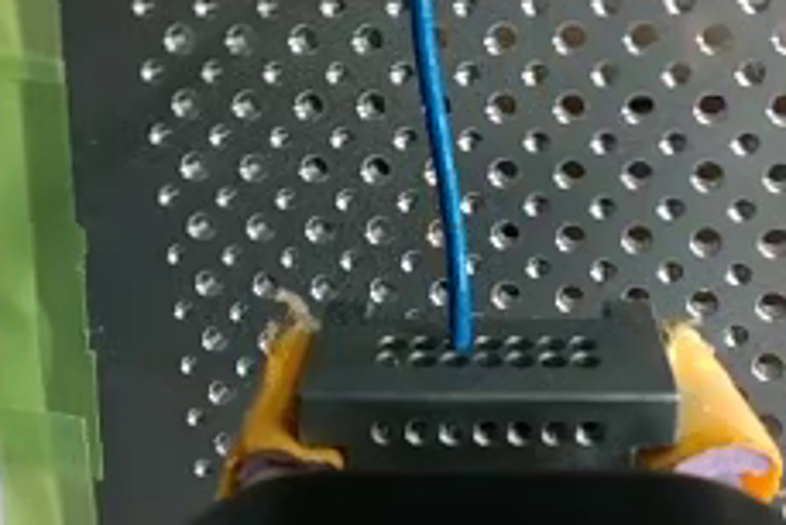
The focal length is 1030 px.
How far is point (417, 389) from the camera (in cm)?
11.2
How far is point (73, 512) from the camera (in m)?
0.383
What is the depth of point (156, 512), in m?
0.376
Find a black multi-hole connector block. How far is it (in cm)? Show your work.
Location: (554, 399)
Edges: (303, 386), (674, 386)
Apparent size = 674 - 303 = 371 px
Physical size: about 4.0 cm
Depth = focal length * physical size / apparent size = 1030 * 4.0 / 371 = 11.1 cm
